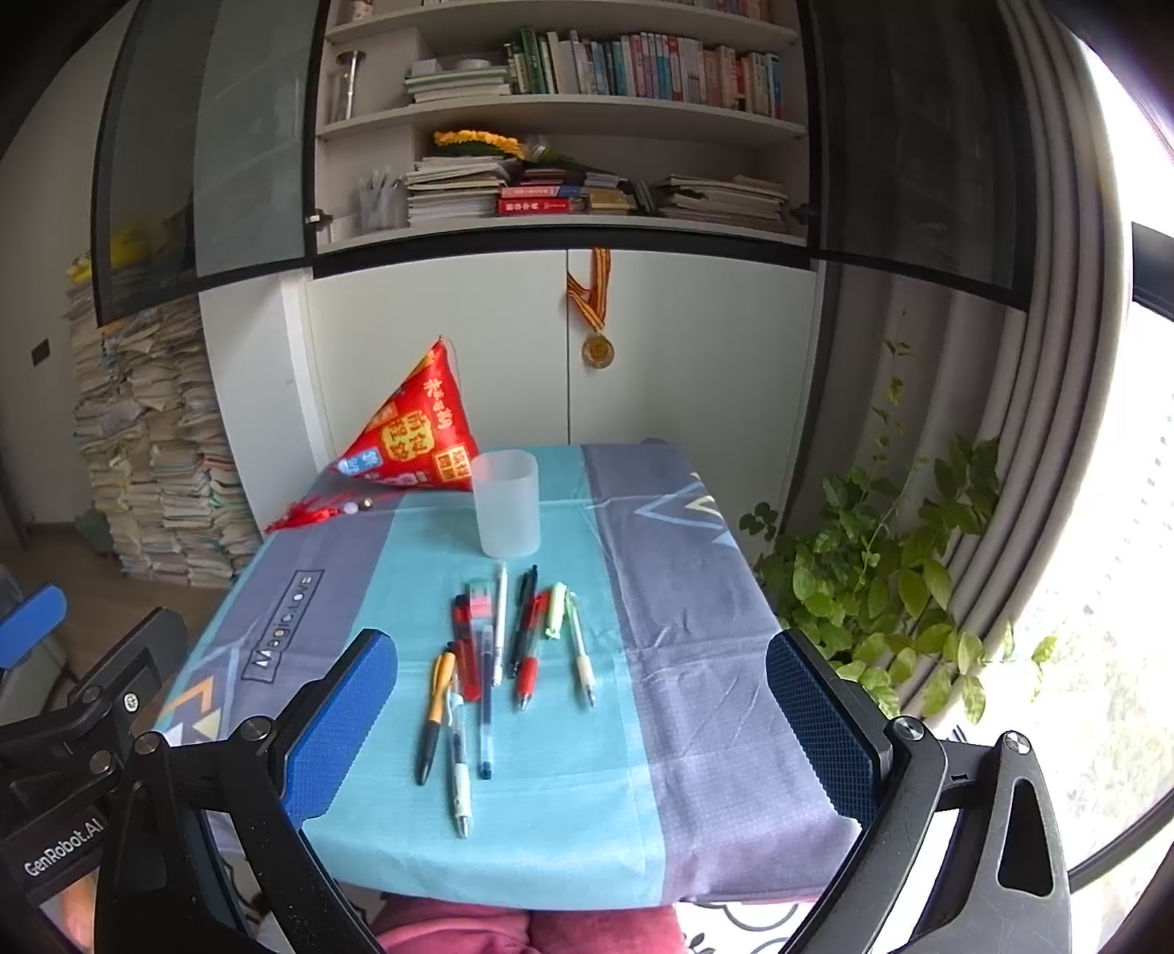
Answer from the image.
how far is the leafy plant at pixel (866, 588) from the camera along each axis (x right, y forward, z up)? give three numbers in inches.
[17.5, 23.6, -5.4]

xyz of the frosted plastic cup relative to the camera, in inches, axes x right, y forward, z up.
[-3.8, 18.7, 1.4]

